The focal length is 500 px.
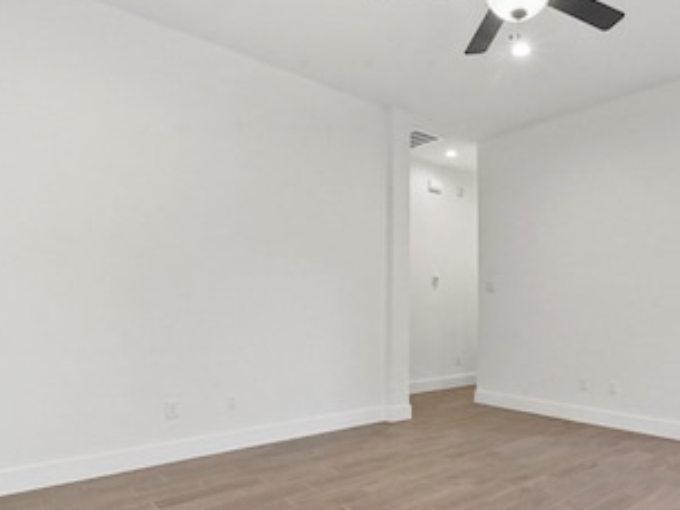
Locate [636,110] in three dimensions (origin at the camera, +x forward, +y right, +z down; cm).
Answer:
(440, 278, -132)

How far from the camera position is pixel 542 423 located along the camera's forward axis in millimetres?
4427

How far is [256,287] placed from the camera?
14.0 ft

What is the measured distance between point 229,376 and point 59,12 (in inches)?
103

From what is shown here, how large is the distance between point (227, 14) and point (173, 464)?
10.3ft

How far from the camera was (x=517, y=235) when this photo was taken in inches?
213

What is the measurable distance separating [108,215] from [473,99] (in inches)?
128

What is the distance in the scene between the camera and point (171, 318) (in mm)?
3885

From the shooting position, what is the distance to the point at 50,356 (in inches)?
137

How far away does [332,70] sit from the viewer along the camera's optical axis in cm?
453

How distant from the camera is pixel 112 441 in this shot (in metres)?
3.57

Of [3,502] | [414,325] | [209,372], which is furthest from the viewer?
[414,325]

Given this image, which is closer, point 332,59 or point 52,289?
point 52,289

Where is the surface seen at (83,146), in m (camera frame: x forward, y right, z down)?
(3.75, -1.57, -0.64)

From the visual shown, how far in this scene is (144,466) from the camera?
142 inches

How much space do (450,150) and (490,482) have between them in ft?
15.1

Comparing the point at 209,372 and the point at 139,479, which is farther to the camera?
the point at 209,372

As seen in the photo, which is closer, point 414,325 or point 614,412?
point 614,412

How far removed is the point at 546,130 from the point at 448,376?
347cm

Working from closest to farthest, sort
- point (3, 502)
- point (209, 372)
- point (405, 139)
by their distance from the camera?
point (3, 502), point (209, 372), point (405, 139)

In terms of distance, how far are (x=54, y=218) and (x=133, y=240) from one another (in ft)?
1.46

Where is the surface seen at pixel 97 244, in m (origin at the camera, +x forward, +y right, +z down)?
(3.70, -1.52, -0.01)

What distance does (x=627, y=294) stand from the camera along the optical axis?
14.0ft
